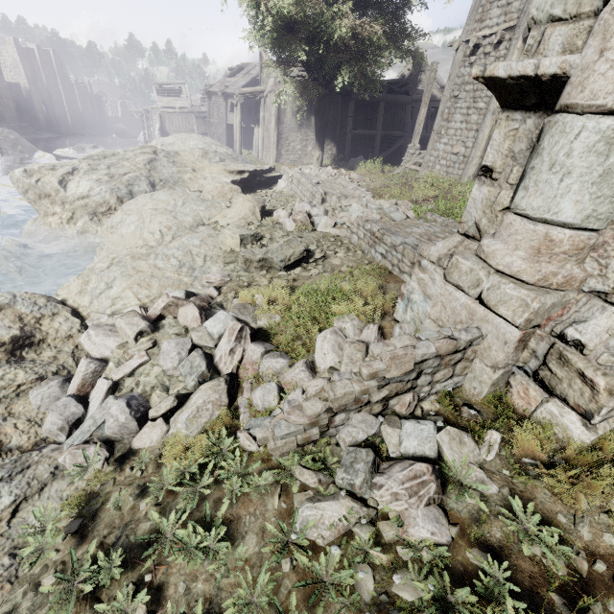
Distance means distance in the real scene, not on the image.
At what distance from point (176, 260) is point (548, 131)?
6.12m

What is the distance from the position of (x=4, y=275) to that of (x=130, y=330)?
10.5 metres

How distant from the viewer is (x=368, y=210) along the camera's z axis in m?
7.43

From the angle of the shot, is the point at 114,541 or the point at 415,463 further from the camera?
the point at 114,541

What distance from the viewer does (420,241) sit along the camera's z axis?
5750 mm

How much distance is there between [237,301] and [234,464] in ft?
9.47

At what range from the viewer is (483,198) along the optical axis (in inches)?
128

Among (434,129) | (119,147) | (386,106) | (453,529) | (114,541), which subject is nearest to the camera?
(453,529)

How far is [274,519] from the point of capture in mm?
2355

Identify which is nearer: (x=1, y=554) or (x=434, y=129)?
(x=1, y=554)

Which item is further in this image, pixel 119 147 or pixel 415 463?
pixel 119 147

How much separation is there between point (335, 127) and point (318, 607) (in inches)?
1075

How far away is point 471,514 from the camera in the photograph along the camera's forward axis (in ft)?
7.34

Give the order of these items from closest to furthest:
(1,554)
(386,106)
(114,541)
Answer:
(114,541) → (1,554) → (386,106)

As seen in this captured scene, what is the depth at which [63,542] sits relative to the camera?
279 cm

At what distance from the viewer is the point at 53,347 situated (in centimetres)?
478

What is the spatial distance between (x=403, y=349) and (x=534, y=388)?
4.15ft

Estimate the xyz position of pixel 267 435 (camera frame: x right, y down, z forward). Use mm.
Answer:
(-353, 1135, 2721)

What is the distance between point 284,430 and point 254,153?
3411 centimetres

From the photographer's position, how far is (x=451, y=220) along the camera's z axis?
6.54 meters

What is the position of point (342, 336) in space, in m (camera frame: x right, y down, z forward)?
(0.46, 0.37, 3.89)

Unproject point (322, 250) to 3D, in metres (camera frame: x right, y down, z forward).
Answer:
(0.34, -1.19, 6.50)

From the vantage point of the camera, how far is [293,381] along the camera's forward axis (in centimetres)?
339
